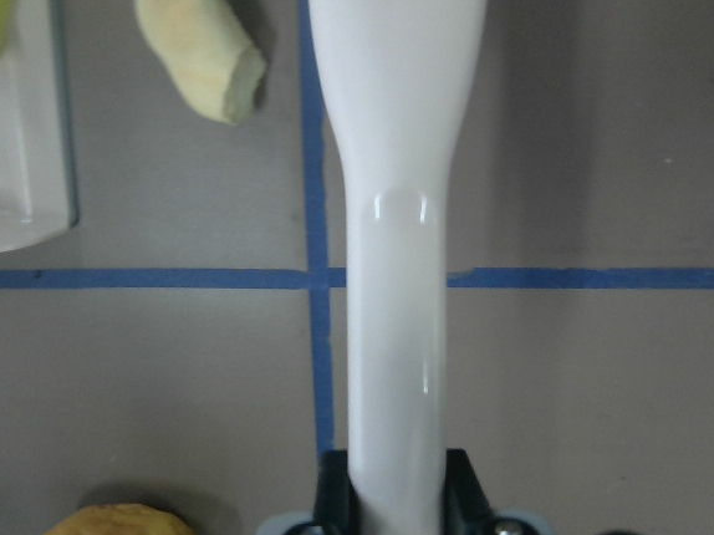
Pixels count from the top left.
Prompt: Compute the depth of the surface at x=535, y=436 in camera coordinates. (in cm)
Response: 28.9 centimetres

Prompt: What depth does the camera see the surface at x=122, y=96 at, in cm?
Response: 24.9 centimetres

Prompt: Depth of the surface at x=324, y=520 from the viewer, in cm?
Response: 12.1 centimetres

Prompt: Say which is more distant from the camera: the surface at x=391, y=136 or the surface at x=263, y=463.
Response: The surface at x=263, y=463

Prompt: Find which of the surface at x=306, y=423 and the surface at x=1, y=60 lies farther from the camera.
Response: The surface at x=306, y=423

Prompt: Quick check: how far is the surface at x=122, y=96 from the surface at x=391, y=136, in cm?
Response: 17.4 centimetres

